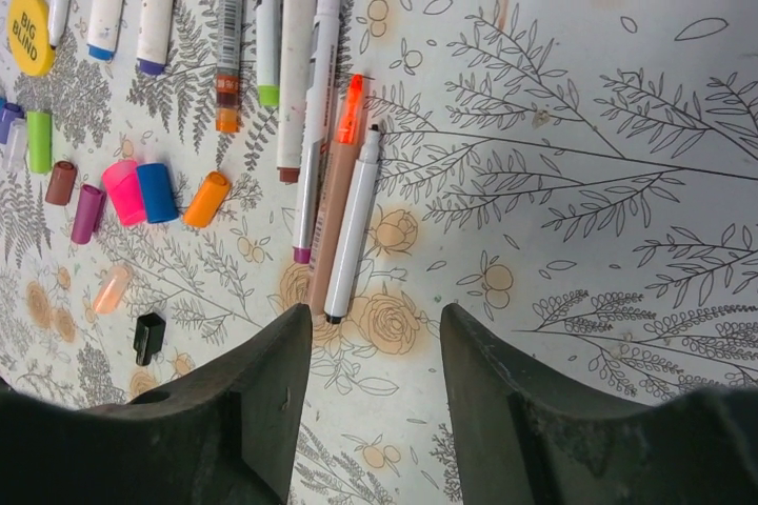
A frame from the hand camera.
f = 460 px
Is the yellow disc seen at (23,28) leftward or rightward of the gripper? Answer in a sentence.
To line up with the yellow disc seen at (23,28), the gripper must shift left.

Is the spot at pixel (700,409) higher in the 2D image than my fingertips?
No.

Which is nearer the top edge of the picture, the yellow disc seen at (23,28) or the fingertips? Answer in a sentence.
The yellow disc seen at (23,28) is closer to the top edge than the fingertips.

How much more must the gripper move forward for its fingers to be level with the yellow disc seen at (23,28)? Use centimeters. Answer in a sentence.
The forward distance from the fingertips along the approach axis to the yellow disc seen at (23,28) is 21.8 cm.

